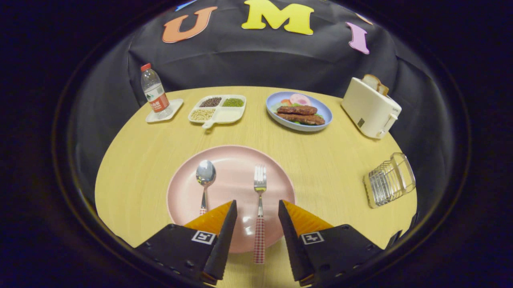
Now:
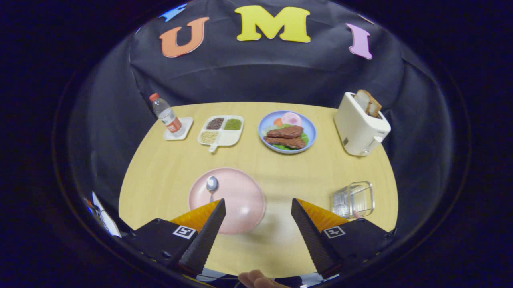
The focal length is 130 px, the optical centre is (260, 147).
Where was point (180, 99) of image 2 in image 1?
[172, 85]
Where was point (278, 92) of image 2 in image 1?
[279, 80]
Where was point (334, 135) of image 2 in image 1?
[345, 119]
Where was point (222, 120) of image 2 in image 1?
[219, 99]
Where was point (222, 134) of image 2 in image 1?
[220, 111]
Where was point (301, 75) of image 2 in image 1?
[303, 64]
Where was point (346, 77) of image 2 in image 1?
[345, 69]
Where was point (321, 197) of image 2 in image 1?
[352, 179]
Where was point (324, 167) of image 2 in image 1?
[346, 147]
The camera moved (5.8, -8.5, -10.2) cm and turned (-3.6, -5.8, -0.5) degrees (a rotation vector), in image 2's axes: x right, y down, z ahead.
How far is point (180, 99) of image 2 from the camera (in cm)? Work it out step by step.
In image 1: (172, 85)
Lens distortion: too large to triangulate
Depth ≈ 65.4 cm
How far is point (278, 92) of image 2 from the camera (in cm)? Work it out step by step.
In image 1: (279, 80)
Lens distortion: too large to triangulate
Depth ≈ 62.5 cm
